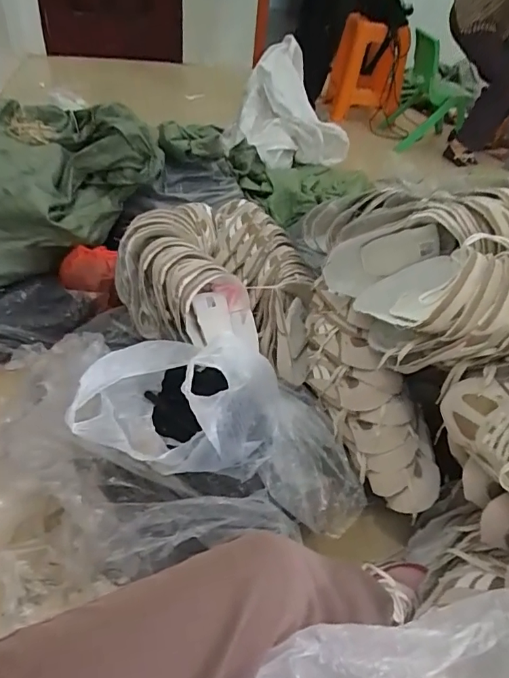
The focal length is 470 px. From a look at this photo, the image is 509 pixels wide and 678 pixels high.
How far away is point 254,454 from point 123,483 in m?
0.204

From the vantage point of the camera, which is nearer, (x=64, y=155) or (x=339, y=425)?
(x=339, y=425)

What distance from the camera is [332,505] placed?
763mm

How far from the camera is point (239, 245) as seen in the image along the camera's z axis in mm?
1081

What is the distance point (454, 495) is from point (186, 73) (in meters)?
2.430

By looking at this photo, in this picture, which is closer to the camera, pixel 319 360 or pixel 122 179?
pixel 319 360

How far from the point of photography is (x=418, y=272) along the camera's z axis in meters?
0.805

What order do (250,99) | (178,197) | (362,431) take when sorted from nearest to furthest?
(362,431), (178,197), (250,99)

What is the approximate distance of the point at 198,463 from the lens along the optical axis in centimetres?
69.2

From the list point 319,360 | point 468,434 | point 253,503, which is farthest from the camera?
point 319,360

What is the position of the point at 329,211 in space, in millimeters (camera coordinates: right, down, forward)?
(161, -273, 1012)

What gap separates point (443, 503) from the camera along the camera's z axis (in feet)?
2.806

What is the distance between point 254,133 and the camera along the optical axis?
6.674ft

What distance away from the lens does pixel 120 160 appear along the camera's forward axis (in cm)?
115.0

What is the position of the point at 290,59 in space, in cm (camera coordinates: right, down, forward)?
(16.6, -127.6, 215.5)

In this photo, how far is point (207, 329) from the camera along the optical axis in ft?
3.102

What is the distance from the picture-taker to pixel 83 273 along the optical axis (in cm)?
105.2

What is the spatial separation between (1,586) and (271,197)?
134.0 cm

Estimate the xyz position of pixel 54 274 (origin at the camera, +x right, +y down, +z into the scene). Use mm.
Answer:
(-461, -149, 1087)

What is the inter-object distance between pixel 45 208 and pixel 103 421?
2.036 feet

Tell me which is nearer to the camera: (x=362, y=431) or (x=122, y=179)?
(x=362, y=431)

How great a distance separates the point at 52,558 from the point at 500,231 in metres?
0.842

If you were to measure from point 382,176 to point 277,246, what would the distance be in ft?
4.243
